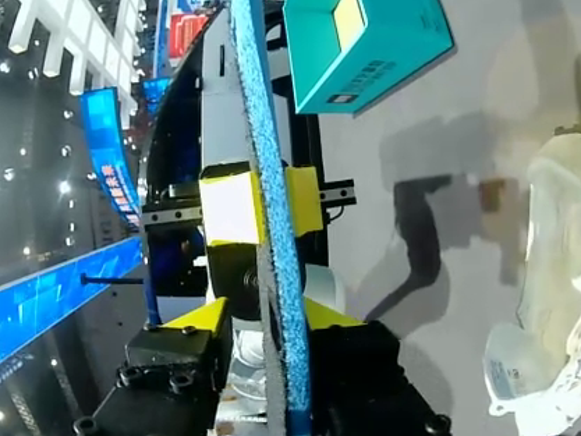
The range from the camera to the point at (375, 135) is 572 mm.
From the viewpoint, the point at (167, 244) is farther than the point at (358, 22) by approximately 2105 mm.
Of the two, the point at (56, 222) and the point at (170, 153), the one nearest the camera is the point at (170, 153).
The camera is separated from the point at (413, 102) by 430 mm.
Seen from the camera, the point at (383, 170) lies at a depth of 562 mm.
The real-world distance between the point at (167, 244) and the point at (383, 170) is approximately 2488 mm.
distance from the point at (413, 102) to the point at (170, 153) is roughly 2464 mm
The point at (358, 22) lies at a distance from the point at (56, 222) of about 6722 mm.
